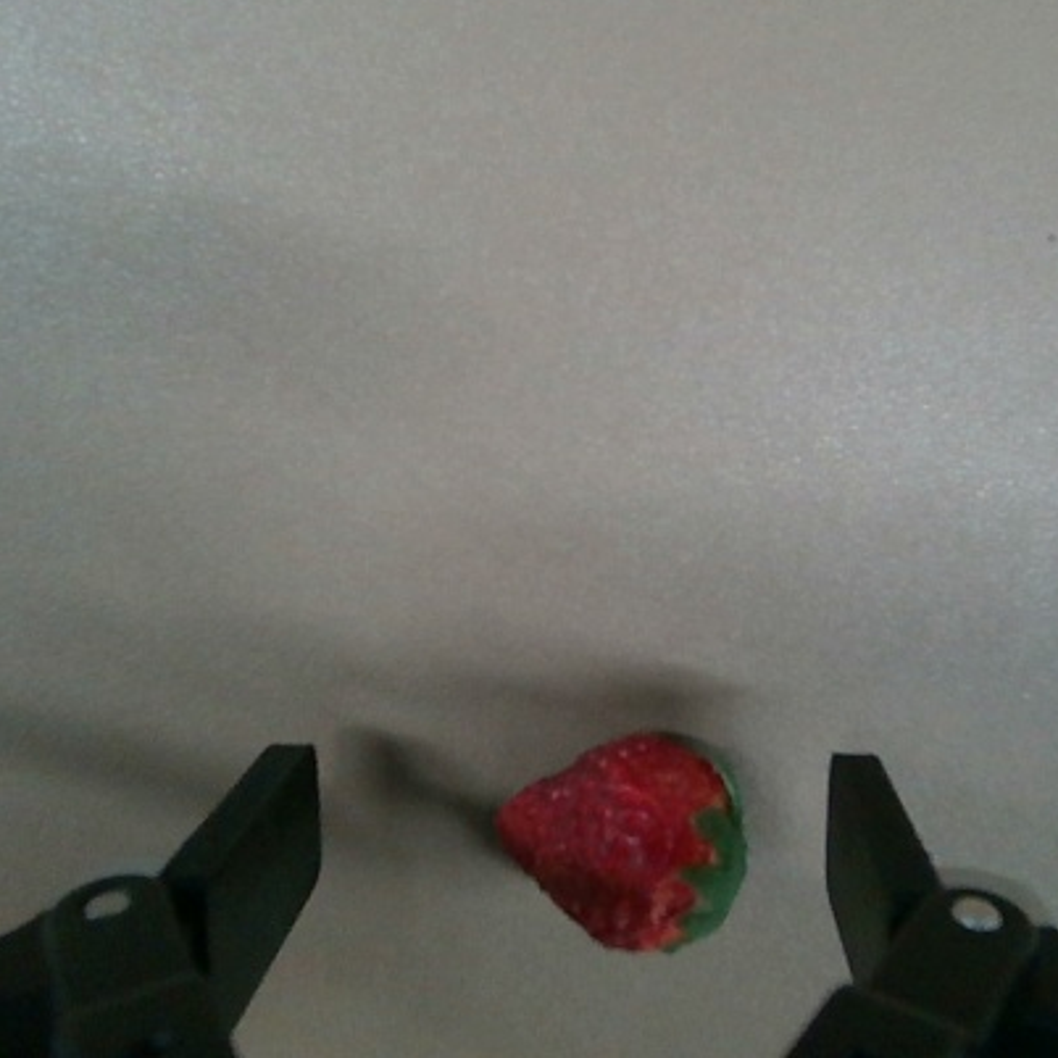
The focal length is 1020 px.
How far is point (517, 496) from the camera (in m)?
0.165
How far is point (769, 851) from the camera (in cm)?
17.4
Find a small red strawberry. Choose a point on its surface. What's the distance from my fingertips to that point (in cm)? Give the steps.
Where the fingertips would meet: pixel (573, 823), depth ≈ 16.4 cm
Small red strawberry: pixel (632, 835), depth ≈ 15.1 cm
Forward = object depth − fingertip depth = 15.1 − 16.4 = -1.3 cm
Right of the fingertips ≈ 1.0 cm
Down from the fingertips ≈ -0.3 cm
Distance = √(forward² + right² + down²) = √((-1.3)² + 1.0² + (-0.3)²) = 1.7 cm
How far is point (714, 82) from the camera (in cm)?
16.4
